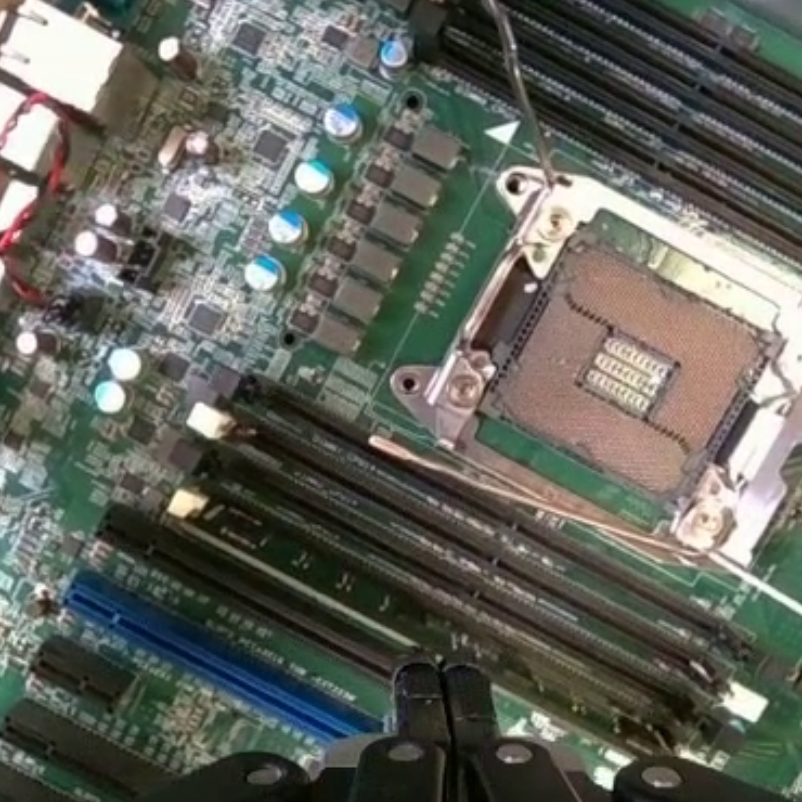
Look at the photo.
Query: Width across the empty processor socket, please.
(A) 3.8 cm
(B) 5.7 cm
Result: B
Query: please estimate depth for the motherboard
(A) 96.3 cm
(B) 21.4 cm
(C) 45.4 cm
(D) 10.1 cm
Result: B
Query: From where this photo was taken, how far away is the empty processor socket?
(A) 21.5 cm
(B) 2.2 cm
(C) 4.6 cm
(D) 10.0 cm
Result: A
